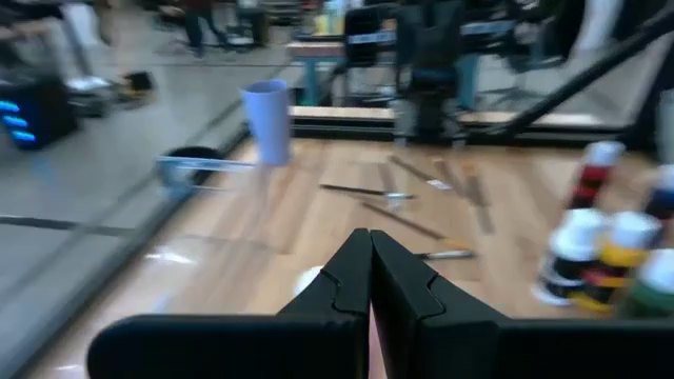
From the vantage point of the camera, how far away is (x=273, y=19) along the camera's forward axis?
17.225 ft

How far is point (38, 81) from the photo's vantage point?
2.702 m

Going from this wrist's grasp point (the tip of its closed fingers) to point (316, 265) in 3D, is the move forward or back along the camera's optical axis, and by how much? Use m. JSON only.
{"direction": "forward", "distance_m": 0.283}

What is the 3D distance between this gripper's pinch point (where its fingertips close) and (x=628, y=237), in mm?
292

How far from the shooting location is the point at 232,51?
5306 millimetres

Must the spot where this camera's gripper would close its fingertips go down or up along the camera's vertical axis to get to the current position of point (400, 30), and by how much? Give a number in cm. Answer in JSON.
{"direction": "up", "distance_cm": 19.2}

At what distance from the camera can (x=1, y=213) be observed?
1.980m

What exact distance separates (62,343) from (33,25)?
4015 millimetres

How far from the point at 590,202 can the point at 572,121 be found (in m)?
0.321

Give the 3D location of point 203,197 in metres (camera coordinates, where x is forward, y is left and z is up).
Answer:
(0.517, 0.206, -0.008)

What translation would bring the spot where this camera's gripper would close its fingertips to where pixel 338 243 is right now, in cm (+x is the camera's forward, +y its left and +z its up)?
(31.3, 1.1, -4.4)

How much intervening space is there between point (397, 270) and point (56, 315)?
393 mm

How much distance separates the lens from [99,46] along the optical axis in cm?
410.7

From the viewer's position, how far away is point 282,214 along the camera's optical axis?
47.8 cm

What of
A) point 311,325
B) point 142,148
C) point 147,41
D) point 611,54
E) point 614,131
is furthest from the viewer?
point 147,41

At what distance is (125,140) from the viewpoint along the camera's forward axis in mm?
2839

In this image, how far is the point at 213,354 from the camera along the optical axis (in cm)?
3.5

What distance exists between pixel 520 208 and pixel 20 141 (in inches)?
141.97

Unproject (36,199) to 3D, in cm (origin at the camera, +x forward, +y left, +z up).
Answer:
(211.0, 189.7, -4.4)

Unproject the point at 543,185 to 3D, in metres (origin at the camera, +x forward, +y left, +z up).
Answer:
(0.515, -0.311, 0.010)

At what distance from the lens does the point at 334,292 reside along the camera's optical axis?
6.6cm

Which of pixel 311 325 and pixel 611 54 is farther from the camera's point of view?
pixel 611 54

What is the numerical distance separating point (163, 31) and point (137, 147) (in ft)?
10.138

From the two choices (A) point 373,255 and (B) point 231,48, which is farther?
(B) point 231,48

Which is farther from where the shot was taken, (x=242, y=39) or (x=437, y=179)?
(x=242, y=39)

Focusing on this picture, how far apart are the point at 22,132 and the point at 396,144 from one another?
3331 millimetres

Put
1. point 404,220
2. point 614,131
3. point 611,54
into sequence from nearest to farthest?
point 404,220
point 611,54
point 614,131
